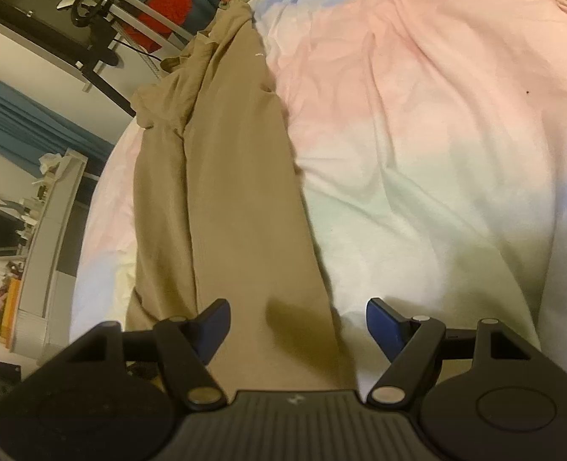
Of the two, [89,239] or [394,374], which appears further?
[89,239]

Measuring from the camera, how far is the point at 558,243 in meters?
0.097

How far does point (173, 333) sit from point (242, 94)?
11.44 inches

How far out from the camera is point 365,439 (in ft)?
0.150

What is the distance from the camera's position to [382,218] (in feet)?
0.577

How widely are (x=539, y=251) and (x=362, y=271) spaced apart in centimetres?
9.7

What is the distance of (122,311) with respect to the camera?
35.6 centimetres

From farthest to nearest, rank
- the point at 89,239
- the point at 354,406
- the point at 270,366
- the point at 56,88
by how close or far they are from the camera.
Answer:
1. the point at 56,88
2. the point at 89,239
3. the point at 270,366
4. the point at 354,406

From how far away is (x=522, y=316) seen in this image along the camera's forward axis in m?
0.101

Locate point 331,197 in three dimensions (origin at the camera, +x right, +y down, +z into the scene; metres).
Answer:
(0.031, -0.022, 0.205)

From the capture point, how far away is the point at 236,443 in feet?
0.152

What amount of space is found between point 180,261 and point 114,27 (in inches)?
44.38

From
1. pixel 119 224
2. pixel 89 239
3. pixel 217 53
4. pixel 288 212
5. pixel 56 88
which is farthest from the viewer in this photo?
pixel 56 88

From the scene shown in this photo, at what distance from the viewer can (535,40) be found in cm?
11.7

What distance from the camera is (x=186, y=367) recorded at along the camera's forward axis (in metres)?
0.067

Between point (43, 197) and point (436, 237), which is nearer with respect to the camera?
point (436, 237)

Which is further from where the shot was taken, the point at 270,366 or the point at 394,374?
the point at 270,366

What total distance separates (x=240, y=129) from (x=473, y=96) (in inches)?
8.14

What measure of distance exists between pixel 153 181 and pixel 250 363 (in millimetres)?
308

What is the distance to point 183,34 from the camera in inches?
42.00

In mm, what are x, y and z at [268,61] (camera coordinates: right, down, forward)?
(-19, -200, 337)

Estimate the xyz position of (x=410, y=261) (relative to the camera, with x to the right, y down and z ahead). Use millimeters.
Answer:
(67, 16, 155)

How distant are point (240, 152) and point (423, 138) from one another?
0.159 metres
